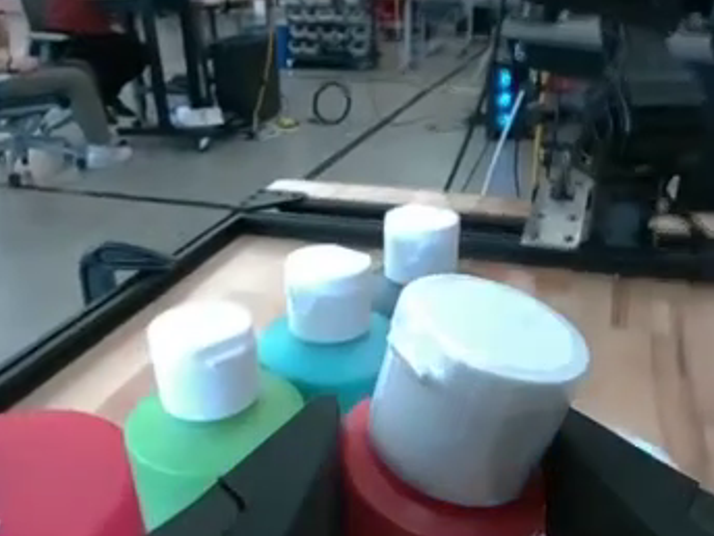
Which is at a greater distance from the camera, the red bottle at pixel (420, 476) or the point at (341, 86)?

point at (341, 86)

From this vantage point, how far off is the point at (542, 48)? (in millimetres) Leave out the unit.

1018

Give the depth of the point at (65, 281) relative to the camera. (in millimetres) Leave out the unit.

2533

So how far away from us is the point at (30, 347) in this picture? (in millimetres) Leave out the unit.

455

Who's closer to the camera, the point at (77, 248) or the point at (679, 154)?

point at (679, 154)

